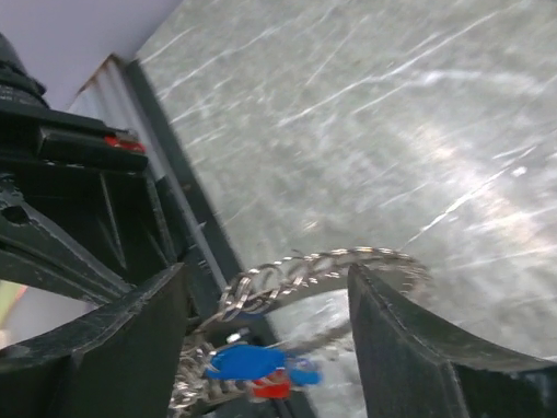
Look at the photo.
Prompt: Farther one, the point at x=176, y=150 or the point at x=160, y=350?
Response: point at x=176, y=150

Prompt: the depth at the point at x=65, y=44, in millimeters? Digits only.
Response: 649

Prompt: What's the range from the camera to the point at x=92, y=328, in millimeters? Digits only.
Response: 88

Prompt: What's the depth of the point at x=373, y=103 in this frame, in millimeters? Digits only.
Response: 425

